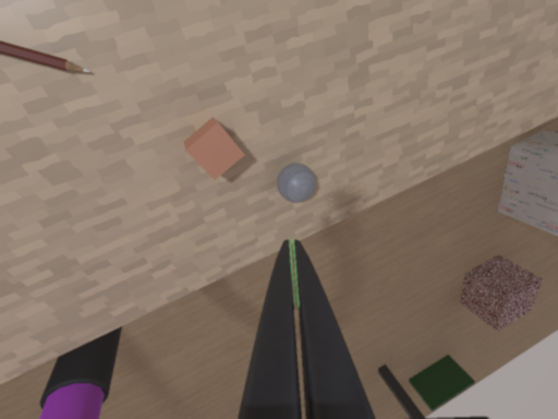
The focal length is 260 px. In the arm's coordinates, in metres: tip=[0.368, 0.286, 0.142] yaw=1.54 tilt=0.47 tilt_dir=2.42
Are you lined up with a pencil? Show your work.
Pencil: at (38, 57)
Where the gripper would land: (223, 148)
Error right in the picture ≈ -0.159 m
Error up in the picture ≈ 0.087 m
Picture right, in the arm's axes = (cos(yaw), sin(yaw)) = (cos(1.54), sin(1.54)) = (0.031, 1.000)
Picture up, in the arm's axes = (-sin(yaw), cos(yaw)) = (-1.000, 0.031)
Move = error right × picture right + error up × picture up = -0.159 × (0.031, 1.000) + 0.087 × (-1.000, 0.031) = (-0.092, -0.156) m
Target = tip + move = (0.368, 0.286) + (-0.092, -0.156) = (0.276, 0.130) m
Distance to move = √((-0.092)² + (-0.156)²) = 0.181 m
Lined up (within 0.02 m)? 0.181 ≥ 0.02, so no
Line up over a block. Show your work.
Block: at (213, 148)
Where the gripper would land: (223, 148)
Error right in the picture ≈ -0.013 m
Error up in the picture ≈ 0.001 m
Picture right, in the arm's axes = (cos(yaw), sin(yaw)) = (cos(1.54), sin(1.54)) = (0.031, 1.000)
Picture up, in the arm's axes = (-sin(yaw), cos(yaw)) = (-1.000, 0.031)
Move = error right × picture right + error up × picture up = -0.013 × (0.031, 1.000) + 0.001 × (-1.000, 0.031) = (-0.001, -0.013) m
Target = tip + move = (0.368, 0.286) + (-0.001, -0.013) = (0.367, 0.273) m
Distance to move = √((-0.001)² + (-0.013)²) = 0.013 m
Lined up before moving (within 0.02 m)? 0.013 < 0.02, so yes
